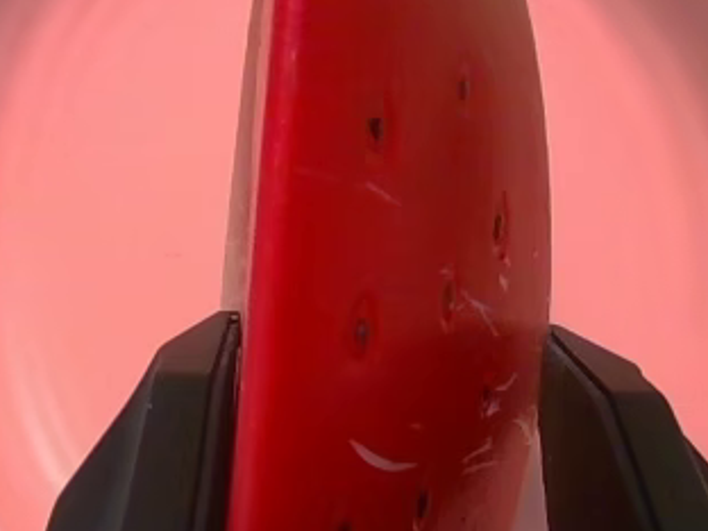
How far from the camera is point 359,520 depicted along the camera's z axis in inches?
3.47

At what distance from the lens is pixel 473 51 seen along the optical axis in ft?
0.325

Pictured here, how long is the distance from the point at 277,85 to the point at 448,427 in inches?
1.81

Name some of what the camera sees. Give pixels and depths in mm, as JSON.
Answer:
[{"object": "red watermelon wedge", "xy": [389, 255], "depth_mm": 88}]

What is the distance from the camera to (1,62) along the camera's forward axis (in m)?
0.215

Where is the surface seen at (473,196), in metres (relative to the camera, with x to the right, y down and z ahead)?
(0.013, -0.008, 0.101)

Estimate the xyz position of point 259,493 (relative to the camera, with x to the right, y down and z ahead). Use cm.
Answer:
(-0.8, 2.0, 7.7)

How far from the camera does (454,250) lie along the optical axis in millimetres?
99

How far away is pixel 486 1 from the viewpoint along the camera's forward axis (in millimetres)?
101

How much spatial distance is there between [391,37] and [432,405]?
0.128 ft

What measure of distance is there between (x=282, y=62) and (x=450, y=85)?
0.084 feet

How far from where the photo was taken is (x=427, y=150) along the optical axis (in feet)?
0.303

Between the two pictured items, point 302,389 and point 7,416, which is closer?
point 302,389

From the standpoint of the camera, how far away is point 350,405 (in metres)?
0.085

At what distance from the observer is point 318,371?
0.080 meters

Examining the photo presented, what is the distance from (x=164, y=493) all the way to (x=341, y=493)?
0.055ft

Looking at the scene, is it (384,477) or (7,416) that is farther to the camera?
(7,416)
